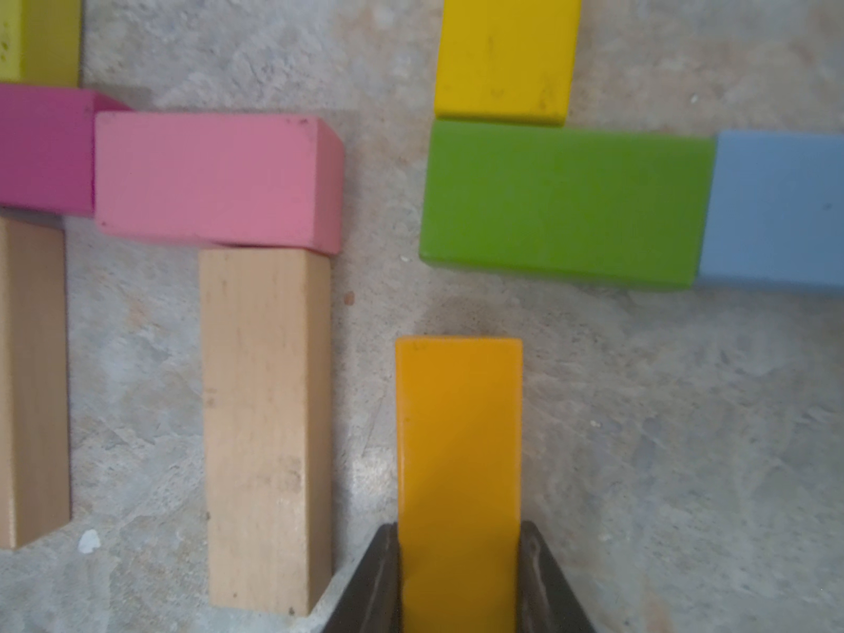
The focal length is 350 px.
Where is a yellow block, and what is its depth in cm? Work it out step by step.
Location: (503, 54)
Endpoints: (438, 54), (574, 62)
Apparent size = sqrt((574 - 438)**2 + (62 - 54)**2) = 136 px
Physical size ~ 3.0 cm
Depth = focal length * physical size / apparent size = 350 * 3.0 / 136 = 7.7 cm
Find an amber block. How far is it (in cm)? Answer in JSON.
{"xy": [458, 417], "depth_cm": 8.0}
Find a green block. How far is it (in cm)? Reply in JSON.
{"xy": [564, 202], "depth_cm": 7.9}
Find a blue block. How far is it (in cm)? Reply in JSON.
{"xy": [841, 214], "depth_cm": 7.3}
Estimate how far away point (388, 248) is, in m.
0.10
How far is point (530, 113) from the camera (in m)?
0.08
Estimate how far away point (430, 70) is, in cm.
9.4
